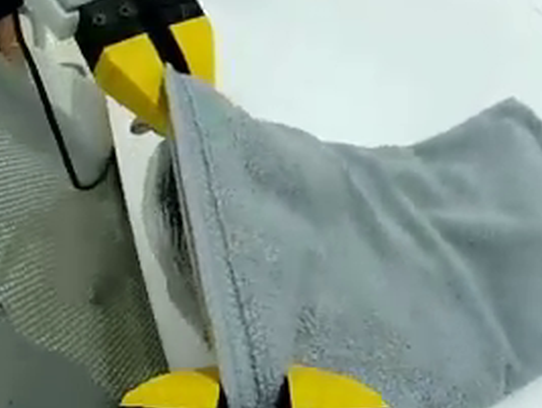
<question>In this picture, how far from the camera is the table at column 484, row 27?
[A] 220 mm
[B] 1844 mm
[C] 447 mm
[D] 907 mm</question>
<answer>[C]</answer>
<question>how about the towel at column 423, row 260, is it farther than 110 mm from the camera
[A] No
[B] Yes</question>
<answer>[B]</answer>
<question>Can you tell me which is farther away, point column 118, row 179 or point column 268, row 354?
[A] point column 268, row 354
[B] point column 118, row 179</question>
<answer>[B]</answer>
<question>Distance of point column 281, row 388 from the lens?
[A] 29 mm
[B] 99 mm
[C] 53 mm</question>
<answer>[B]</answer>
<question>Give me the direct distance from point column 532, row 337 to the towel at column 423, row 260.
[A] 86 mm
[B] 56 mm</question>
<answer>[A]</answer>
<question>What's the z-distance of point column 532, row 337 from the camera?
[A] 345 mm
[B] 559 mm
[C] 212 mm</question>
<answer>[C]</answer>
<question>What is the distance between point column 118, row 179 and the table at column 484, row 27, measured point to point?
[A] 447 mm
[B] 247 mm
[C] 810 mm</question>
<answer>[A]</answer>
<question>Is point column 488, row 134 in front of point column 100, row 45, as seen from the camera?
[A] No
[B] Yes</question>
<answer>[A]</answer>
